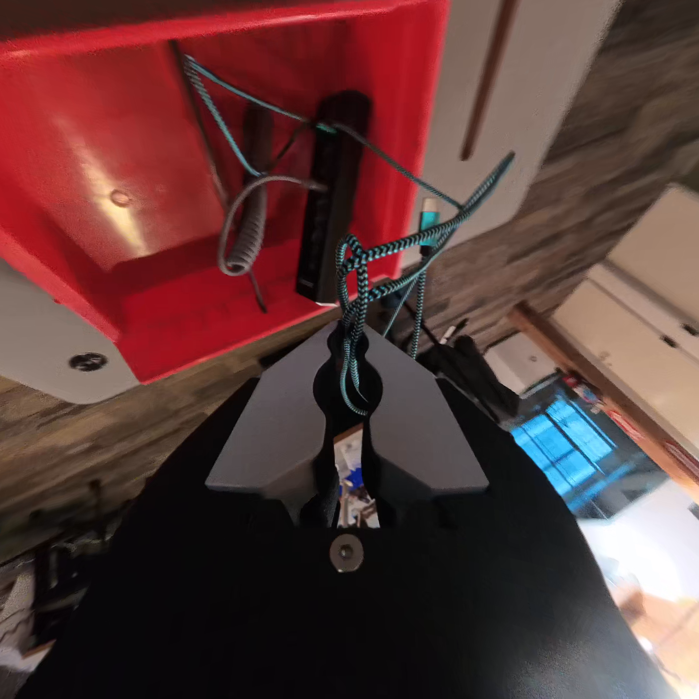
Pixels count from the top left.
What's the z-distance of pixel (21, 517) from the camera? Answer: around 1.84 m
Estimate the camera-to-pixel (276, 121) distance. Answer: around 0.25 m
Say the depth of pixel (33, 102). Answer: around 0.18 m
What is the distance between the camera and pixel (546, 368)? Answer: around 3.92 m
